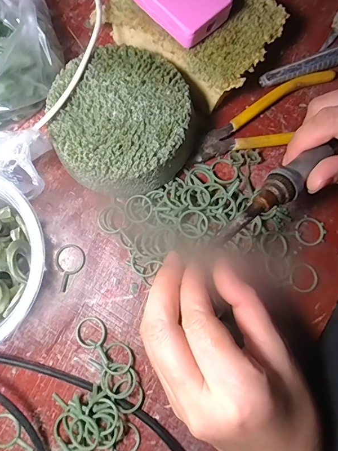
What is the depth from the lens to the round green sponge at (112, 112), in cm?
25.4
